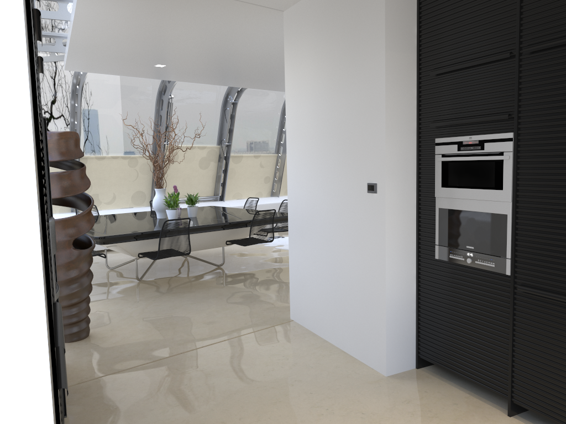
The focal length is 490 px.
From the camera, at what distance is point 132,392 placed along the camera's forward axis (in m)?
3.30

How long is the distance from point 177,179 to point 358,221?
696cm

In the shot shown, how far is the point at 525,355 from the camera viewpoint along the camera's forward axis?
276cm

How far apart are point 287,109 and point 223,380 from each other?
246 cm

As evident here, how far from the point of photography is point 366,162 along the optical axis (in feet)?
11.5

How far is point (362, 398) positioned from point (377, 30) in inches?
95.5

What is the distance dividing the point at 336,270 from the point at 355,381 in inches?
35.7

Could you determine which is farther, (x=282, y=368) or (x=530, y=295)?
(x=282, y=368)

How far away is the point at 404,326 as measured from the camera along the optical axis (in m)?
3.50

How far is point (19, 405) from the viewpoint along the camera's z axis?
1.05 meters

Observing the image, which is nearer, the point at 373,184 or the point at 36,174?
the point at 36,174

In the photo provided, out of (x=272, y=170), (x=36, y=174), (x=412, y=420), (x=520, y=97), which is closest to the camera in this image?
(x=36, y=174)

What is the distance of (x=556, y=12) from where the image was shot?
2467 mm

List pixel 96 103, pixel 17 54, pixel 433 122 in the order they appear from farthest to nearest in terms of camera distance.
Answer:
1. pixel 96 103
2. pixel 433 122
3. pixel 17 54

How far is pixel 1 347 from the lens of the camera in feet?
3.36

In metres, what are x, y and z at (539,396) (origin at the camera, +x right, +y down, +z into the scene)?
(1.41, 1.01, 2.69)

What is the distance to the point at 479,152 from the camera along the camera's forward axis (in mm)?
2933

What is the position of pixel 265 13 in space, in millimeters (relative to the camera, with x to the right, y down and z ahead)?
(-161, -1842, 4544)

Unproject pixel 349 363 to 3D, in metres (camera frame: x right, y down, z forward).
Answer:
(0.50, 1.14, 3.69)

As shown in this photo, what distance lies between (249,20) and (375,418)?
369cm

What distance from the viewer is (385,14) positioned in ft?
10.5

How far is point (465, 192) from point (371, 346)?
133cm

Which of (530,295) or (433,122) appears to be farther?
(433,122)
